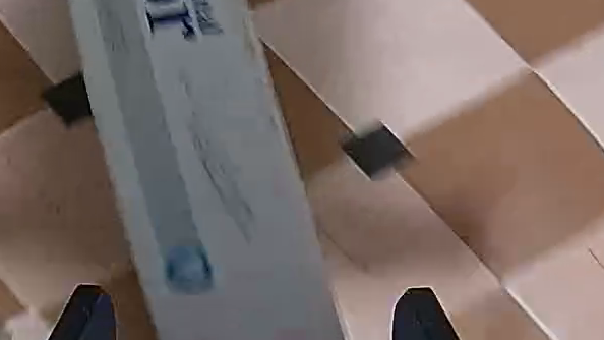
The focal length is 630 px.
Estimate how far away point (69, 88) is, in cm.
16.6
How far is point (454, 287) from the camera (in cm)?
15.6
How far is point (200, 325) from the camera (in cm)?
9.7
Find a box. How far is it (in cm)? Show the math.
Location: (197, 153)
Edge pixels: (120, 211), (293, 161)
Size in pixels = √((293 − 120)² + (211 − 161)²) = 180 px
True size ≈ 2.9 cm
Distance = focal length × true size ÷ size in pixels = 630 × 2.9 ÷ 180 = 10.2 cm
